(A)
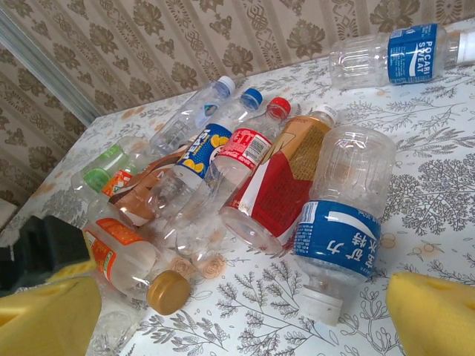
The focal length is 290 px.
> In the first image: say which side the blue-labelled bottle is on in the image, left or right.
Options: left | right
right
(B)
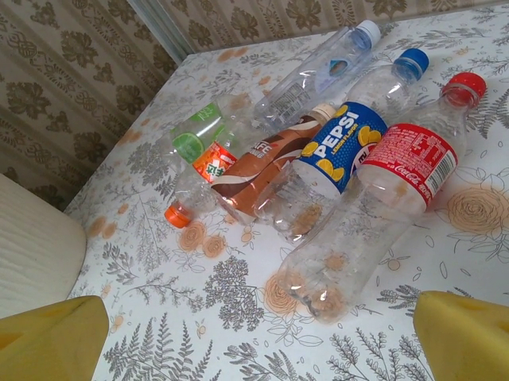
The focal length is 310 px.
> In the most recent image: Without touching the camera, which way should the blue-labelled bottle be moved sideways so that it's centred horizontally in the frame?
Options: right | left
left
